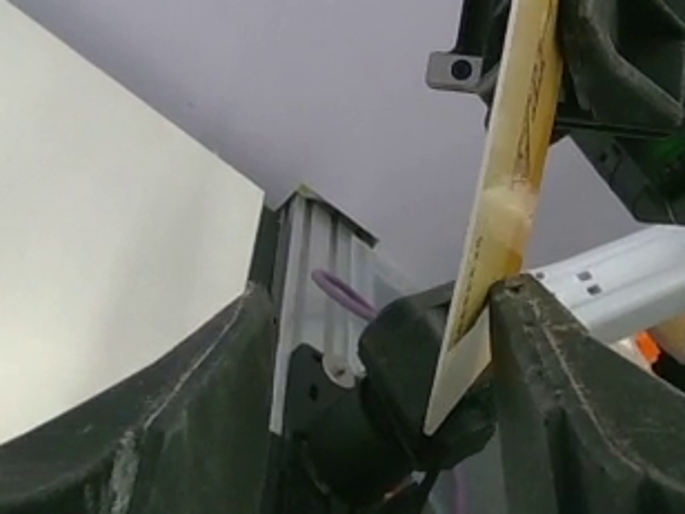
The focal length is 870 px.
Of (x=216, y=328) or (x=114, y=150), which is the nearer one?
(x=216, y=328)

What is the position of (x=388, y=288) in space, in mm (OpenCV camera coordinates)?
(43, 27, 798)

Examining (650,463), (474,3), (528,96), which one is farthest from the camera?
(474,3)

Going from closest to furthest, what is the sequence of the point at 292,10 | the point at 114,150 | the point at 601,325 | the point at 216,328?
the point at 216,328 → the point at 601,325 → the point at 114,150 → the point at 292,10

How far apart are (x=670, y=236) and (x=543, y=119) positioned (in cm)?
38.6

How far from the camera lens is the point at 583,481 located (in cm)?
7.1

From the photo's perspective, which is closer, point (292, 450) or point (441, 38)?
point (292, 450)

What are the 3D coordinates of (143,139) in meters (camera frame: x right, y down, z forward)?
(-0.150, -0.091, 0.672)

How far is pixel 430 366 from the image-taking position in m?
0.472

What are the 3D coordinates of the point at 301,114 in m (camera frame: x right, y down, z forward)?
(-0.034, -0.122, 0.742)

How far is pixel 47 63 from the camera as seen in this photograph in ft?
2.115

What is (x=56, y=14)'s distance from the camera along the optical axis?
2.272ft

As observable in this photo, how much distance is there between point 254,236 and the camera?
2.271 ft

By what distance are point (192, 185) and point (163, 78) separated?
0.108 m

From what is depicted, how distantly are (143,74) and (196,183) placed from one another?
0.364ft

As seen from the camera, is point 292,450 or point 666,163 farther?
point 292,450

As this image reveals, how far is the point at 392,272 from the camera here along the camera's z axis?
82.3 centimetres

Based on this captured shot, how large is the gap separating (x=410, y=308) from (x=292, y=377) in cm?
13.2

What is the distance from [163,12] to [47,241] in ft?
0.823

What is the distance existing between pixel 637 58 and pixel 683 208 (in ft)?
0.512

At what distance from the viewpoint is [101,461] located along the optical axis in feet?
0.247

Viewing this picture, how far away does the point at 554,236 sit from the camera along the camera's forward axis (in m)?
0.811

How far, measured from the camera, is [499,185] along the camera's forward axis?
0.453ft
